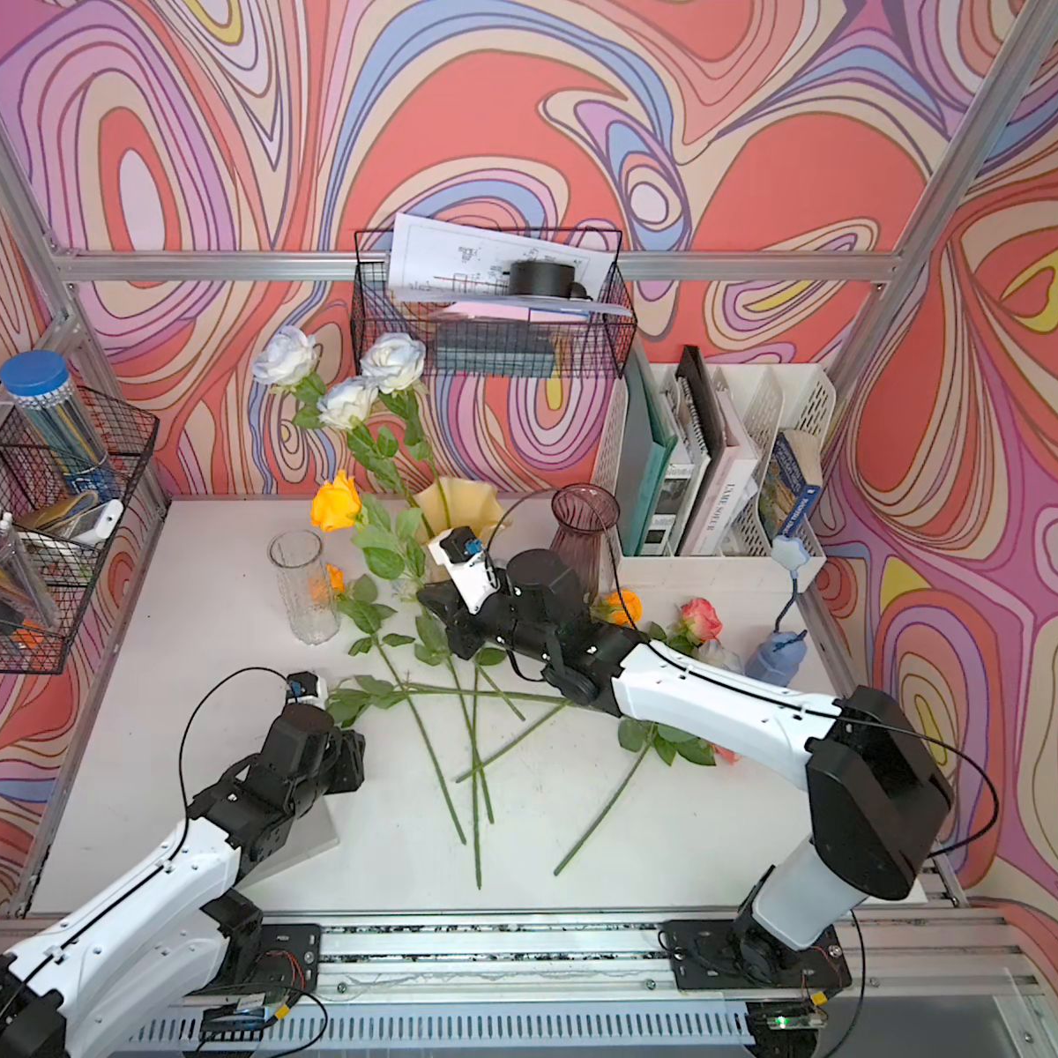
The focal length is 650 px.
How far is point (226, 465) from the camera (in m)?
1.214
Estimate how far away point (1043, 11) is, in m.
0.689
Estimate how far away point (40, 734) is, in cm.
91.3
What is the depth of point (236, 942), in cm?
65.5
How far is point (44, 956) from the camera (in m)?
0.443
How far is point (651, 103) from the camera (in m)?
0.793
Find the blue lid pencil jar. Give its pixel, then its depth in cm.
(40, 381), 70.1 cm
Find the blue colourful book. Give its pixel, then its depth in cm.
(792, 487), 101.8 cm
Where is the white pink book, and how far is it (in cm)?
(734, 465), 89.3 cm
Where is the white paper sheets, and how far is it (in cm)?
(434, 260), 87.1 cm
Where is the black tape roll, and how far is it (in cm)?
(557, 278), 83.7 cm
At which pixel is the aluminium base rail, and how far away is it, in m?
(414, 990), 0.735 m
